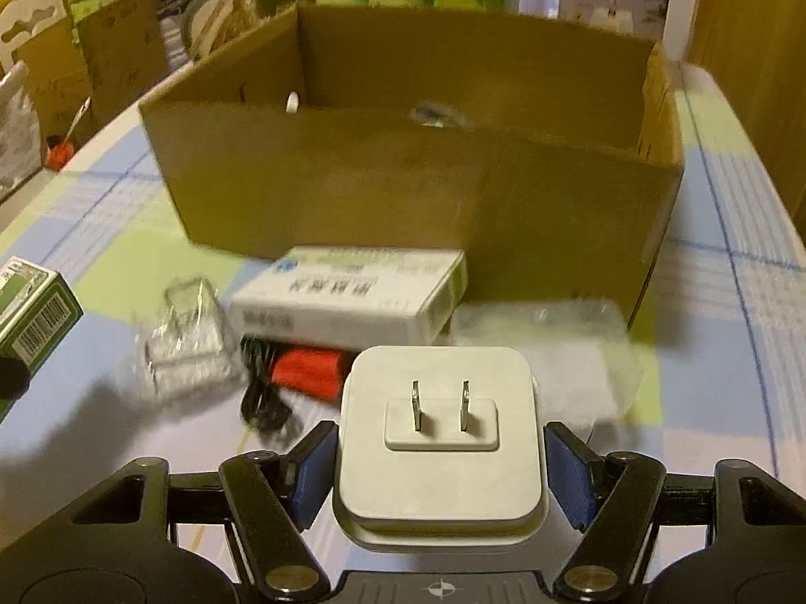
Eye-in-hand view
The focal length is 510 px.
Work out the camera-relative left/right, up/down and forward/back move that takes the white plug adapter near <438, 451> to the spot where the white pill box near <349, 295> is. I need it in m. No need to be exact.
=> left: 0.05 metres; up: 0.04 metres; forward: 0.14 metres
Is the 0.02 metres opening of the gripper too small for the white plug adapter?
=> yes
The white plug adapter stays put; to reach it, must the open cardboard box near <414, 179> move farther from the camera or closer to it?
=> closer
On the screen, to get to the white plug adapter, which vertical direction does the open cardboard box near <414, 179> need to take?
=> down
